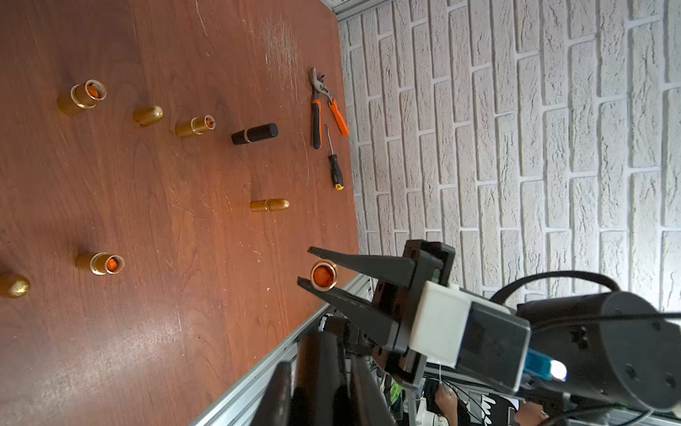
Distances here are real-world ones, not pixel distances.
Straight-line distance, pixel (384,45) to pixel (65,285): 83.5 centimeters.
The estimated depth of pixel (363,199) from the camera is 90.1 centimeters.
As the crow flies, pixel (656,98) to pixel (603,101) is 7.5 centimeters.
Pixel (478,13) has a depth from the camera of 68.7 centimeters.
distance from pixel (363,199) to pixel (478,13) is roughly 52.7 centimeters
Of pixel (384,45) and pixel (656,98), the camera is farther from pixel (384,45).
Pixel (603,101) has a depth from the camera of 61.4 centimeters.
